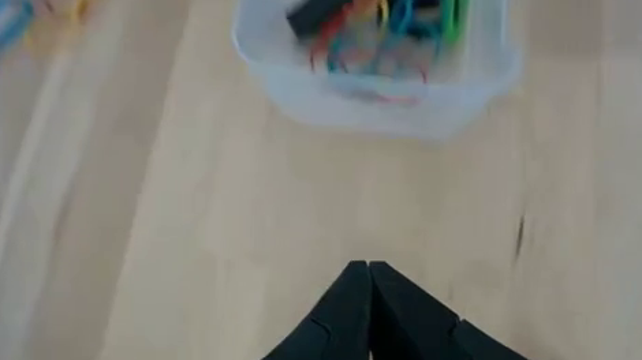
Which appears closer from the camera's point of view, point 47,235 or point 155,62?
point 47,235

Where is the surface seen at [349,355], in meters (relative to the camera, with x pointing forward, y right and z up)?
(0.061, 0.004, -0.025)

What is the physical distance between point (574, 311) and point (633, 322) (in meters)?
0.031

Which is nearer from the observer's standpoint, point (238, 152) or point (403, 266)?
point (403, 266)

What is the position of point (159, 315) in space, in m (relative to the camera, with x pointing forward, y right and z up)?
(0.261, -0.098, -0.082)

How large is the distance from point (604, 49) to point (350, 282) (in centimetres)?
29.1

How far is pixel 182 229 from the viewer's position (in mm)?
277

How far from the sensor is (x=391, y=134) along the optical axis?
0.285m

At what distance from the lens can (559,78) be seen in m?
0.290

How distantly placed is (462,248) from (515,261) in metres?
0.031

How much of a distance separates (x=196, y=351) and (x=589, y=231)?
242 mm

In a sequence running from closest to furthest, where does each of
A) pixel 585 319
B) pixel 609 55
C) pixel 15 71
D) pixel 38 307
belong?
pixel 585 319 < pixel 38 307 < pixel 609 55 < pixel 15 71

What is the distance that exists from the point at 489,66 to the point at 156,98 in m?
0.225

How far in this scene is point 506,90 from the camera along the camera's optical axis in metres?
0.289

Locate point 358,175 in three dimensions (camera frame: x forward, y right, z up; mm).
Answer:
(280, 23, 3)

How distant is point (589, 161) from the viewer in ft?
0.893

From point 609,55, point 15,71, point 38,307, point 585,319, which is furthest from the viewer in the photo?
point 15,71

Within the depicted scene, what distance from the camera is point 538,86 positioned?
0.289 metres

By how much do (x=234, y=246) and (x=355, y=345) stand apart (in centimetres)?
21.6

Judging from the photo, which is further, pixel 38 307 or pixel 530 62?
pixel 530 62

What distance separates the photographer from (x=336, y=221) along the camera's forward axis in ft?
0.891

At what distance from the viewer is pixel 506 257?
0.258 m

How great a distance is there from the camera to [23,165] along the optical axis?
0.975ft
